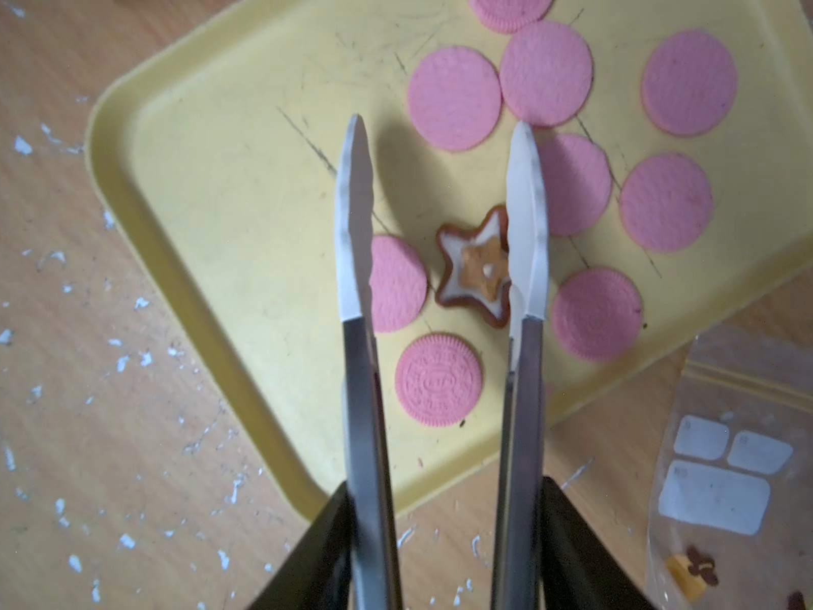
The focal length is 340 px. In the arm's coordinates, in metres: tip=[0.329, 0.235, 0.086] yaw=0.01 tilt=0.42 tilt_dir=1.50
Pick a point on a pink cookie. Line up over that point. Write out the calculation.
Pink cookie: at (691, 72)
Where the gripper would land: (435, 406)
Error right in the picture ~ 0.119 m
Error up in the picture ~ 0.148 m
Picture right, in the arm's axes = (cos(yaw), sin(yaw)) = (cos(0.01), sin(0.01)) = (1.000, 0.010)
Picture up, in the arm's axes = (-sin(yaw), cos(yaw)) = (-0.010, 1.000)
Move = error right * picture right + error up * picture up = 0.119 * (1.000, 0.010) + 0.148 * (-0.010, 1.000) = (0.118, 0.149) m
Target = tip + move = (0.329, 0.235) + (0.118, 0.149) = (0.447, 0.384) m
Length of the move = sqrt(0.118**2 + 0.149**2) = 0.190 m
Lined up before the move (within 0.02 m)? 0.190 >= 0.02, so no
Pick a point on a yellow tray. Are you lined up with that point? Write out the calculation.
Yellow tray: at (217, 130)
Where the gripper would land: (435, 406)
Error right in the picture ~ -0.103 m
Error up in the picture ~ 0.122 m
Picture right, in the arm's axes = (cos(yaw), sin(yaw)) = (cos(0.01), sin(0.01)) = (1.000, 0.010)
Picture up, in the arm's axes = (-sin(yaw), cos(yaw)) = (-0.010, 1.000)
Move = error right * picture right + error up * picture up = -0.103 * (1.000, 0.010) + 0.122 * (-0.010, 1.000) = (-0.104, 0.121) m
Target = tip + move = (0.329, 0.235) + (-0.104, 0.121) = (0.225, 0.356) m
Length of the move = sqrt((-0.104)**2 + 0.121**2) = 0.160 m
Lined up (within 0.02 m)? 0.160 >= 0.02, so no
